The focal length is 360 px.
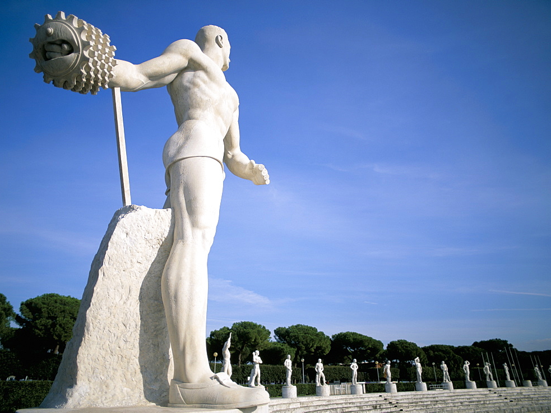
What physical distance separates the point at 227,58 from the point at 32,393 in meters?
18.7

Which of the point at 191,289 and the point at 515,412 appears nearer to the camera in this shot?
the point at 191,289

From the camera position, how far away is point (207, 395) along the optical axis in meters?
2.31

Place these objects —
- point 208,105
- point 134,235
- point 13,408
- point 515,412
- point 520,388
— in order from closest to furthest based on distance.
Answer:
1. point 134,235
2. point 208,105
3. point 13,408
4. point 515,412
5. point 520,388

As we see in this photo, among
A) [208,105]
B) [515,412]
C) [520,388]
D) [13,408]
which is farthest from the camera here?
[520,388]

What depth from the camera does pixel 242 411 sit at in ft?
7.25

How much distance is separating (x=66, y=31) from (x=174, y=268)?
1.73m

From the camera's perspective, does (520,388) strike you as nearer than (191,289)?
No

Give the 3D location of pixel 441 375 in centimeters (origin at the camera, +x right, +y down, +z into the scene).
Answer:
(1916, 1941, 4198)

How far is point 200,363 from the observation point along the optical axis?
2.52 m

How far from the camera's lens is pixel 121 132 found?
125 inches

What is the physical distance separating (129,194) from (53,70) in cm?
112

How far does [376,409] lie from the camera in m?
17.3

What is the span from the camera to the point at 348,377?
1610 inches

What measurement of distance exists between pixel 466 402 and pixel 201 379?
24766 mm

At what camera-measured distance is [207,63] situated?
339cm

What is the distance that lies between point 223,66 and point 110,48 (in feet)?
4.91

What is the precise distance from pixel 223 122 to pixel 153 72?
749 millimetres

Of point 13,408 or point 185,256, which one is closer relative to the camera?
point 185,256

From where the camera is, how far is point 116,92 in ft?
9.87

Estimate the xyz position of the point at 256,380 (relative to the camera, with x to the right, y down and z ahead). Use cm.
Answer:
(-159, 1453, 3048)

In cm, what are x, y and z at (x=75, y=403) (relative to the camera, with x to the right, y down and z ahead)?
(-122, 120, 223)

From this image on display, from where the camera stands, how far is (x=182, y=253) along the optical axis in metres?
2.72
